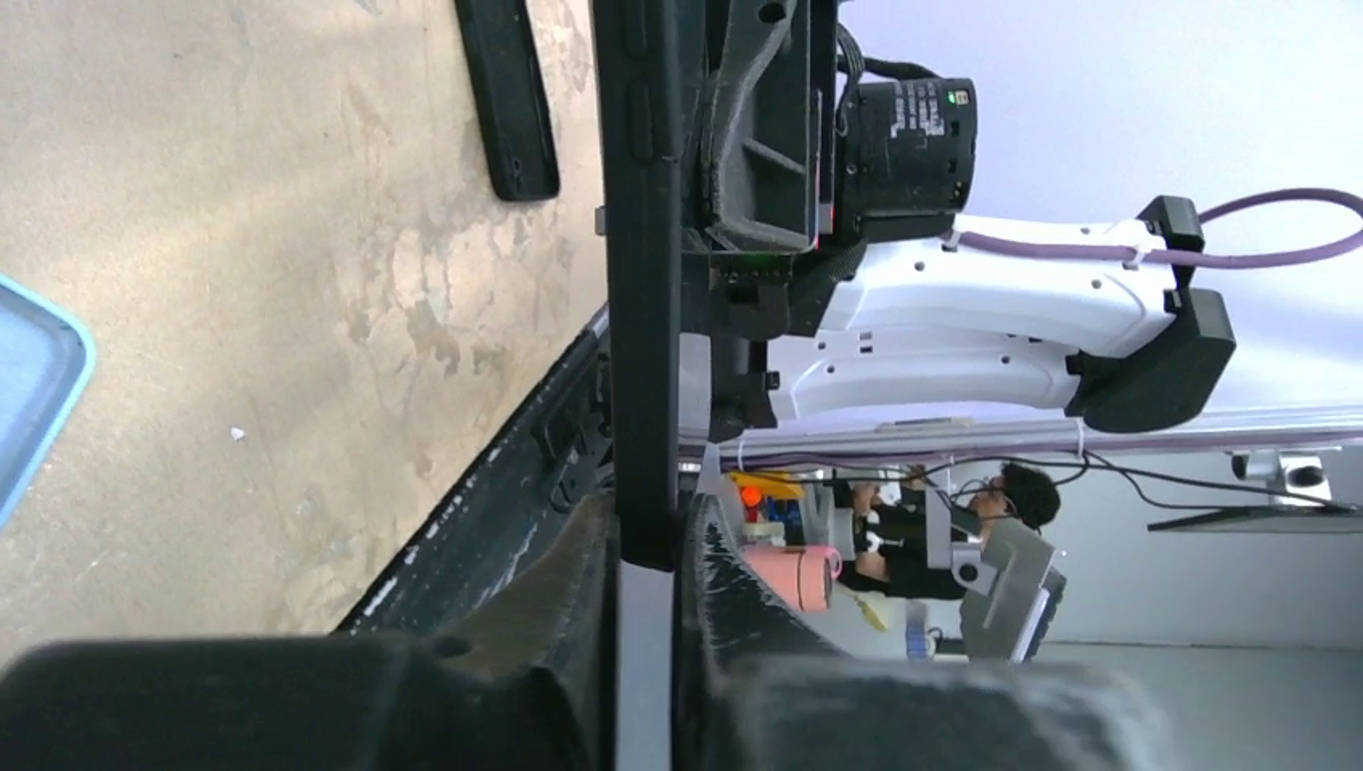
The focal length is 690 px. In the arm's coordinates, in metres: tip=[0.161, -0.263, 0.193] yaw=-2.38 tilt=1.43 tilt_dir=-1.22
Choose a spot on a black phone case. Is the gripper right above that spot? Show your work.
Black phone case: pixel (528, 113)
Spot straight below the gripper: (75, 533)
Offset right in the picture ~ 0.199 m
Offset up in the picture ~ 0.307 m
Picture right, in the arm's axes = (cos(yaw), sin(yaw)) = (cos(-2.38), sin(-2.38)) = (-0.724, -0.690)
Picture up, in the arm's axes = (-sin(yaw), cos(yaw)) = (0.690, -0.724)
Move = offset right * picture right + offset up * picture up = 0.199 * (-0.724, -0.690) + 0.307 * (0.690, -0.724) = (0.068, -0.360) m
New position = tip + move = (0.161, -0.263) + (0.068, -0.360) = (0.229, -0.623) m
Length of the move = sqrt(0.068**2 + (-0.360)**2) = 0.366 m
Lined up (within 0.02 m)? 0.366 >= 0.02, so no
